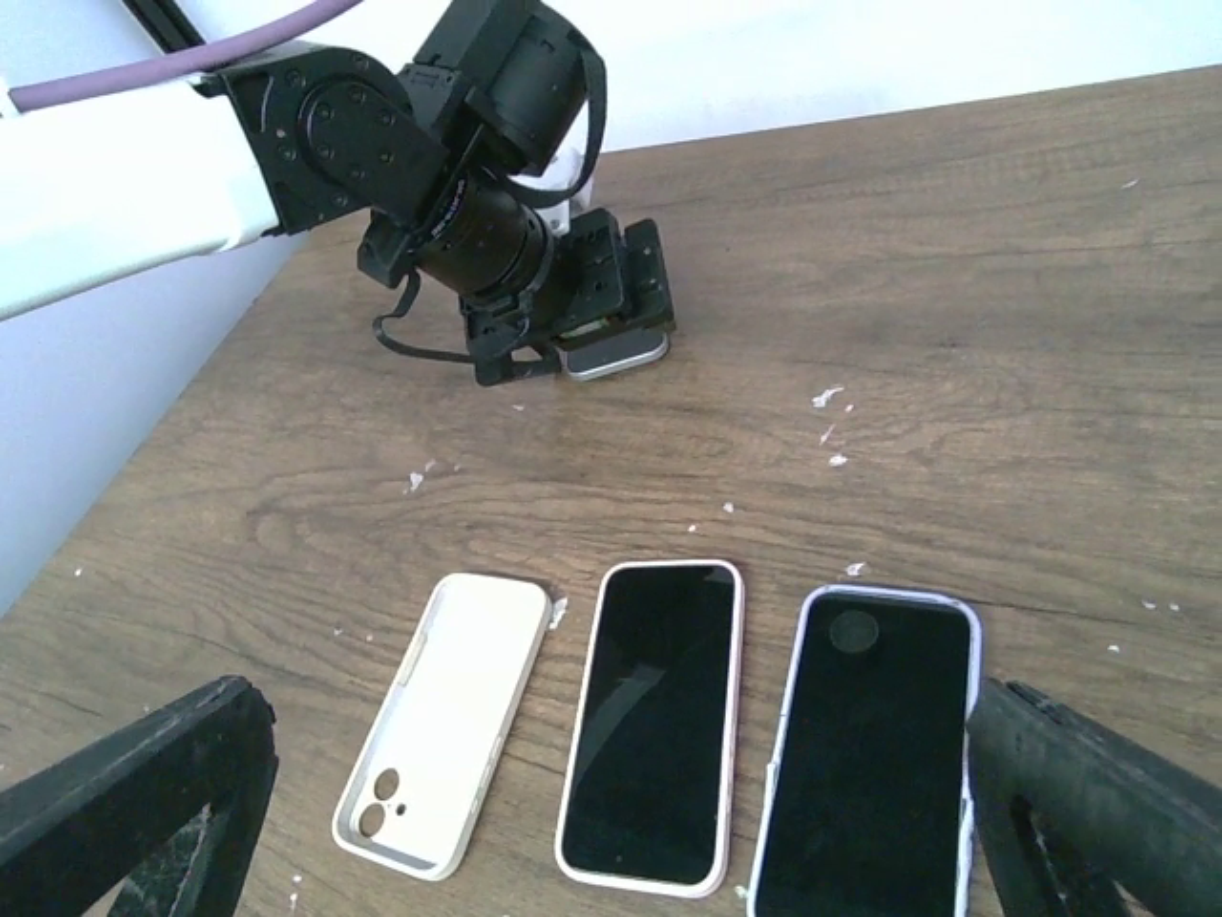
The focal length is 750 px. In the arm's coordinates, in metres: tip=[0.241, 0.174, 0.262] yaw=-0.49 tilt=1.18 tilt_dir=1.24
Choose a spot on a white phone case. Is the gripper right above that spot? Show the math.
White phone case: pixel (422, 774)
Where the gripper would land: below the image
Offset right in the image ≈ -0.200 m
Offset up in the image ≈ 0.087 m
Image right, in the arm's axes = (cos(yaw), sin(yaw)) = (cos(-0.49), sin(-0.49)) = (0.882, -0.471)
Image up, in the arm's axes = (-sin(yaw), cos(yaw)) = (0.471, 0.882)
Move = offset right · image right + offset up · image up = -0.200 · (0.882, -0.471) + 0.087 · (0.471, 0.882) = (-0.135, 0.171) m
New position = tip + move = (0.241, 0.174) + (-0.135, 0.171) = (0.106, 0.345) m
Distance to move = √((-0.135)² + 0.171²) = 0.218 m
Lined up (within 0.02 m)? 0.218 ≥ 0.02, so no
